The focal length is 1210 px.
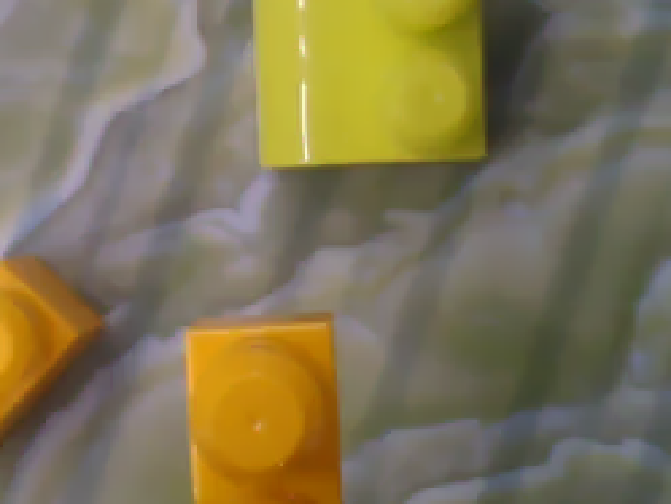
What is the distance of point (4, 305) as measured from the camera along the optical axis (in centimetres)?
31.8

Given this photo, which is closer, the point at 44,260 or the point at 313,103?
the point at 313,103

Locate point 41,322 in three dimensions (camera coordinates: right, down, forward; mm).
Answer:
(-80, 19, 328)

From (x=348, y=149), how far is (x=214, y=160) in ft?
0.202

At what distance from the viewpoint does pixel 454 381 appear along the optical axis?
37.1cm

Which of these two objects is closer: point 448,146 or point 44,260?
point 448,146

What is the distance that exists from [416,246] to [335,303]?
30mm

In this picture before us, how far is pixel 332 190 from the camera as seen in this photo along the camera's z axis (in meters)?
0.369

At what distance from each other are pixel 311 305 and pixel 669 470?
11.9cm

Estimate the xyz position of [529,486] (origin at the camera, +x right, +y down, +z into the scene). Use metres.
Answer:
(0.058, 0.070, 0.373)

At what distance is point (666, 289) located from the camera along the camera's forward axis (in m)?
0.374

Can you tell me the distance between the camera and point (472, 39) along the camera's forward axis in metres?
0.318

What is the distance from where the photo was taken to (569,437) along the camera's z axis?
37.3 centimetres

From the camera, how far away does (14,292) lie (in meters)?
0.329

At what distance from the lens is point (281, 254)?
0.368 metres

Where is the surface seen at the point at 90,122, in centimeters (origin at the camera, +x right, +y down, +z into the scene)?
(-7.4, -3.9, 36.4)

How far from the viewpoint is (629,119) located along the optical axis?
373mm

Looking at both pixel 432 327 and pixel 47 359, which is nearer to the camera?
pixel 47 359

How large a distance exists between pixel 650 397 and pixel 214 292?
136 mm

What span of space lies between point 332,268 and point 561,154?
7.8 centimetres
